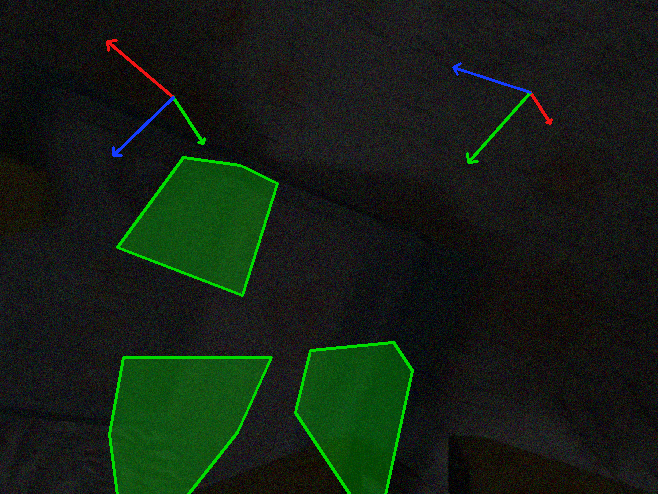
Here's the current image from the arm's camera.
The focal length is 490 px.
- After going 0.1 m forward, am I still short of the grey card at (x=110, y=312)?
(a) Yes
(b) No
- b
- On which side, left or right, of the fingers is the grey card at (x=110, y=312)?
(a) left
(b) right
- a
